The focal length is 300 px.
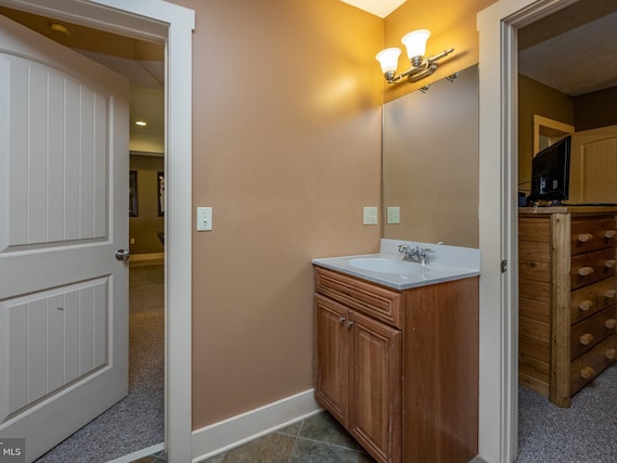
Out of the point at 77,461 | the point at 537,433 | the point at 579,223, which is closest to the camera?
the point at 77,461

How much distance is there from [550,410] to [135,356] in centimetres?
291

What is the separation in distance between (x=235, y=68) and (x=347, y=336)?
146 centimetres

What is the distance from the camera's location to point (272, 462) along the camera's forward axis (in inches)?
55.3

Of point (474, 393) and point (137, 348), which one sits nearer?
point (474, 393)

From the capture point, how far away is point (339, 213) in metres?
1.86

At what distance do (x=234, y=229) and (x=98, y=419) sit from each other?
136 centimetres

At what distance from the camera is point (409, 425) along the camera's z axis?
1217 mm

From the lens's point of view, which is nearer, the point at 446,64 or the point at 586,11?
the point at 446,64

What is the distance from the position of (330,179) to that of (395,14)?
1.14 meters

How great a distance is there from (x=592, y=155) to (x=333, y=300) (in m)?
3.66

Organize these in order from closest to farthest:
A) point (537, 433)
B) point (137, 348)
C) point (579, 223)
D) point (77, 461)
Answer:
point (77, 461), point (537, 433), point (579, 223), point (137, 348)

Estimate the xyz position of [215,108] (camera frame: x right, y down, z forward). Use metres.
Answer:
(-0.46, -0.60, 1.46)

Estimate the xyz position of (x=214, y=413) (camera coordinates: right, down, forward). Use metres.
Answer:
(-0.48, 0.91, 1.48)

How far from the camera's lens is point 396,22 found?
1.90 metres

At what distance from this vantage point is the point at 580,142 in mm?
3443

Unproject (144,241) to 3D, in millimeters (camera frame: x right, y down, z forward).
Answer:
(-3707, 221, 6587)

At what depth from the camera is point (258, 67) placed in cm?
157

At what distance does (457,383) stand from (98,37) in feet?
9.03

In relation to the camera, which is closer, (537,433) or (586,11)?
(537,433)

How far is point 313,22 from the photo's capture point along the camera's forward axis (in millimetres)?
1742

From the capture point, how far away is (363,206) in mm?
1953

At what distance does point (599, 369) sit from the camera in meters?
2.20
